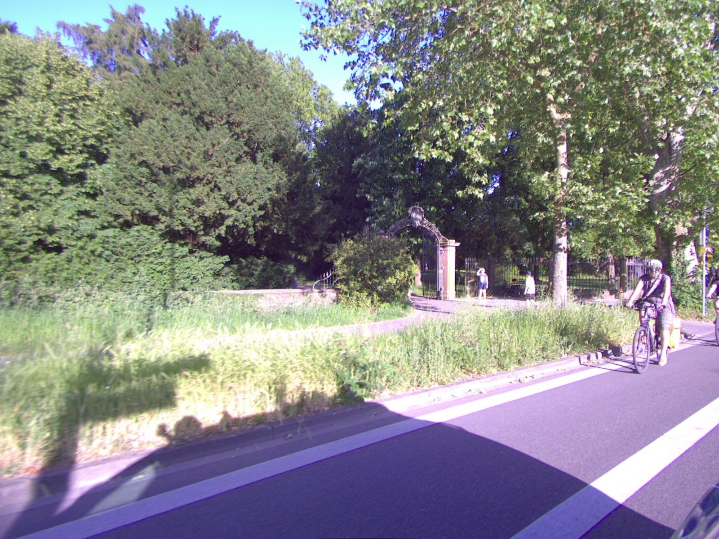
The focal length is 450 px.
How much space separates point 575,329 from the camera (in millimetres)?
8573

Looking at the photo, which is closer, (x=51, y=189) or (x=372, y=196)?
(x=51, y=189)

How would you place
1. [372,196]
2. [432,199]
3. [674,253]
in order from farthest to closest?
[372,196] → [432,199] → [674,253]

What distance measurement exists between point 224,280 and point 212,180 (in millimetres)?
6732

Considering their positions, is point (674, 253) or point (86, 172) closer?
point (674, 253)

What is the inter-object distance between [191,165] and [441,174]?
16580mm

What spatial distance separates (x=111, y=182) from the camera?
20.9m

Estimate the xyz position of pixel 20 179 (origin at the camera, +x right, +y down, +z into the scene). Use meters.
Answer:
(-16.14, -4.13, 21.49)

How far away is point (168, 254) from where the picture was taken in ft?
73.7

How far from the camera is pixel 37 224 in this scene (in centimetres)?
1927

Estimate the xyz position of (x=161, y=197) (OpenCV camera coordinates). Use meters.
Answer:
(-8.82, -3.10, 20.07)

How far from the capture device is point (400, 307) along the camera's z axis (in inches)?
708

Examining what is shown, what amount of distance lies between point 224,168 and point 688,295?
2240 centimetres

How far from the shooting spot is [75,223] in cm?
2173

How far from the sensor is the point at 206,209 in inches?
810

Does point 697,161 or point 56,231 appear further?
point 56,231

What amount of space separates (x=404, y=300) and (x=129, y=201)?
44.7 feet

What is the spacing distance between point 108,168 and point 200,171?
269 inches

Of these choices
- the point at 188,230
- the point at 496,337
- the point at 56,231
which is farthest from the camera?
the point at 188,230

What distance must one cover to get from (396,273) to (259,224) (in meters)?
8.93

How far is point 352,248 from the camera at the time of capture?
20.5 metres

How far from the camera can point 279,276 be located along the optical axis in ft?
87.0

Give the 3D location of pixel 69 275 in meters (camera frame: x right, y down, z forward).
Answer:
(-12.83, 0.27, 19.97)
